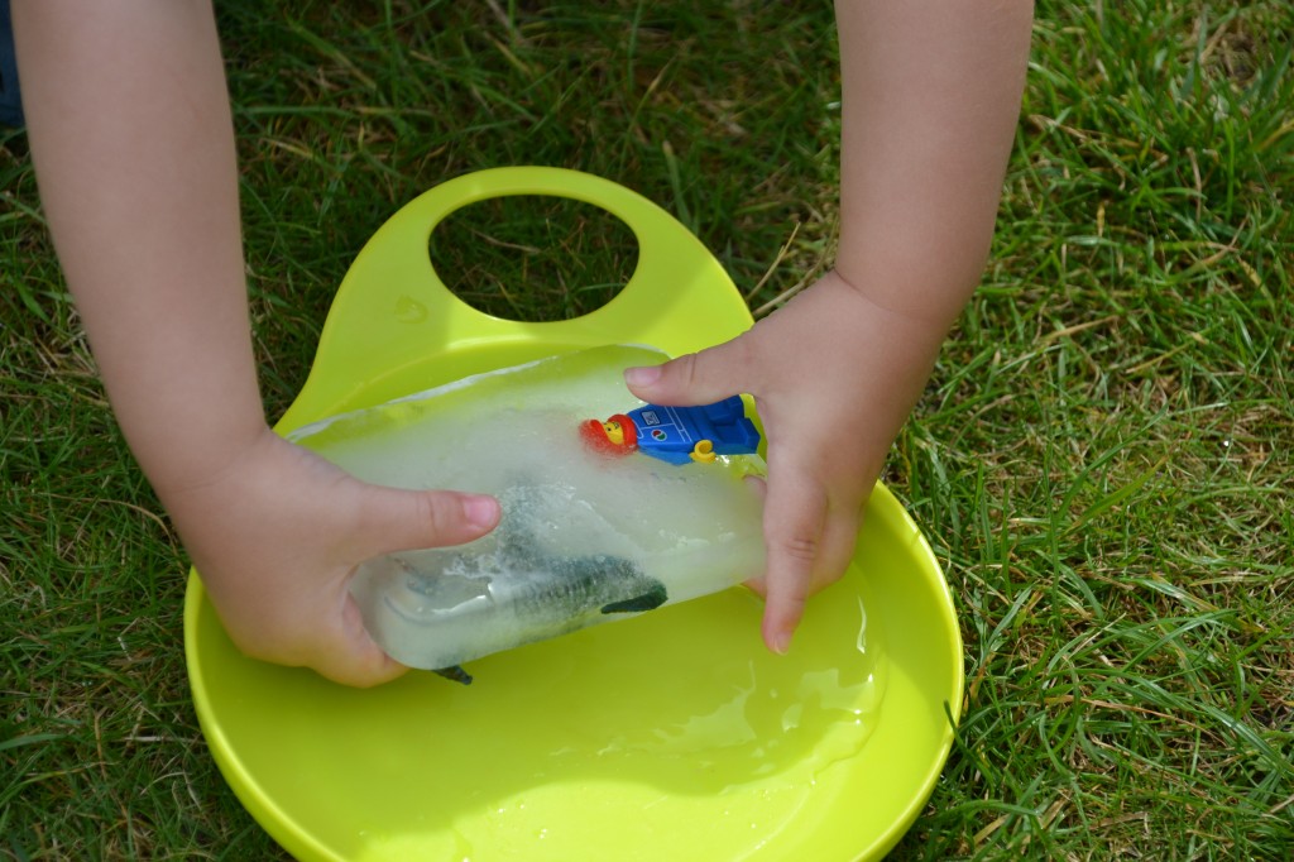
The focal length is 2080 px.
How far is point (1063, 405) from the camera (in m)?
0.619
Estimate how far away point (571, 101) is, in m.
0.665
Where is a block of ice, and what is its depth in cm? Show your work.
Pixel: (546, 506)
Edge pixels: (290, 436), (760, 515)
Apparent size = sqrt((760 - 290)^2 + (515 - 436)^2) = 477 px
Real size ≈ 11.8 cm
Distance = focal length * real size / apparent size = 2080 * 11.8 / 477 = 51.5 cm
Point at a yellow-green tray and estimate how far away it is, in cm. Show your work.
Pixel: (593, 692)
Edge pixels: (282, 426), (910, 820)
Apparent size = sqrt((910 - 282)^2 + (820 - 426)^2) = 741 px
Real size ≈ 19.1 cm
Distance = focal length * real size / apparent size = 2080 * 19.1 / 741 = 53.6 cm
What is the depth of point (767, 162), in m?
0.666
